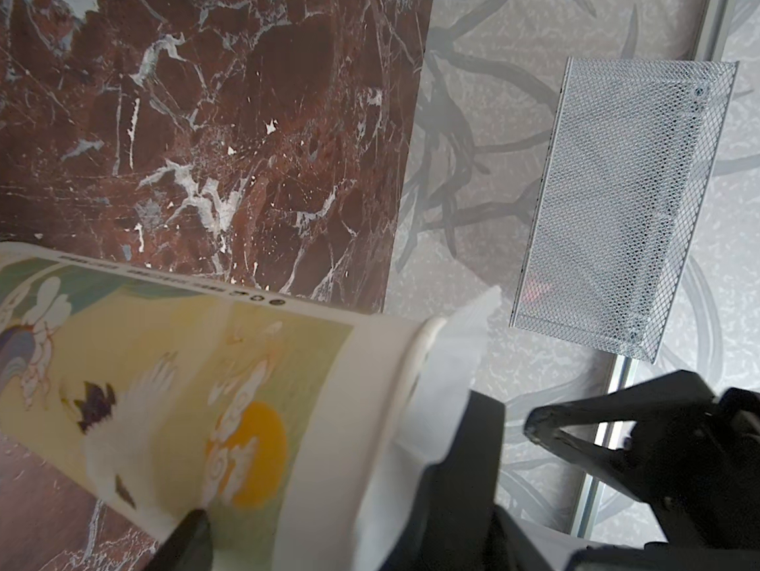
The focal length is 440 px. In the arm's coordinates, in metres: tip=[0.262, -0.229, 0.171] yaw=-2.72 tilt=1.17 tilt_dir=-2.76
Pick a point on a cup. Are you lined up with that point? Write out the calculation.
Cup: at (130, 391)
Where the gripper would land if lowered vertically: (27, 397)
Gap right in the picture ≈ 0.002 m
Gap up in the picture ≈ 0.016 m
Picture right, in the arm's axes = (cos(yaw), sin(yaw)) = (cos(-2.72), sin(-2.72)) = (-0.912, -0.409)
Picture up, in the arm's axes = (-sin(yaw), cos(yaw)) = (0.409, -0.912)
Move = gap right × picture right + gap up × picture up = 0.002 × (-0.912, -0.409) + 0.016 × (0.409, -0.912) = (0.005, -0.015) m
New position = tip + move = (0.262, -0.229) + (0.005, -0.015) = (0.267, -0.244) m
Length of the move = √(0.005² + (-0.015)²) = 0.016 m
Lined up (within 0.02 m)? 0.016 < 0.02, so yes
